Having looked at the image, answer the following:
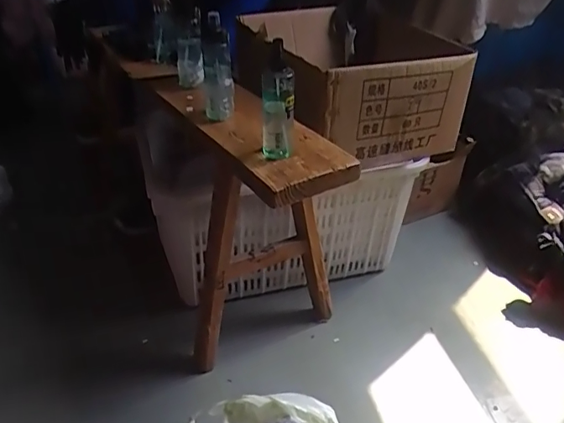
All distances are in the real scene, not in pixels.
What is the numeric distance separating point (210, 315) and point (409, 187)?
56.2 centimetres

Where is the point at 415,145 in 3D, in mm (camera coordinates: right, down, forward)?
(299, -147, 1156)

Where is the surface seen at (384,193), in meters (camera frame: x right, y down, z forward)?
(0.245, -0.043, 1.234)

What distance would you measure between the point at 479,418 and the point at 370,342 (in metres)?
0.267

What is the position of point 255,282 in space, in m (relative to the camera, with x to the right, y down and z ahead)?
(-0.065, 0.174, 1.269)

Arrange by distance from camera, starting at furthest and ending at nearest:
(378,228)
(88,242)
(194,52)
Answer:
1. (88,242)
2. (378,228)
3. (194,52)

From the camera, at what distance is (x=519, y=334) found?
124.1cm

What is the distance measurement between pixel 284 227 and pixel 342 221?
141mm

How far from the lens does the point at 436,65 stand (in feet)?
3.470

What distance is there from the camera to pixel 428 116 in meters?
1.123

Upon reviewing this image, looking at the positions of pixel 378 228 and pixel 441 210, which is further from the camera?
pixel 441 210

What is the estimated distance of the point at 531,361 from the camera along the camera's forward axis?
1.176 meters

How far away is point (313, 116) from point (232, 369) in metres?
0.565

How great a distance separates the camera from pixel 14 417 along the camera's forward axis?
3.385ft

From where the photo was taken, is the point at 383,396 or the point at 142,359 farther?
the point at 142,359

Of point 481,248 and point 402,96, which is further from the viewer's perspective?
point 481,248

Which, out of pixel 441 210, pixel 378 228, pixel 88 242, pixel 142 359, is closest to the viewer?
pixel 142 359

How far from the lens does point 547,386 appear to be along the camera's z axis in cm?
111.5

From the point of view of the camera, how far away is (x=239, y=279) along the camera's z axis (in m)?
1.247

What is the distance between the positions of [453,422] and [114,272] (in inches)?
37.93

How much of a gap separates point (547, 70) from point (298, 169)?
1198 millimetres

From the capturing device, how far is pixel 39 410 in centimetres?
104.7

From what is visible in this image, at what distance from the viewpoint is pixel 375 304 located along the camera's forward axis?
1261 mm
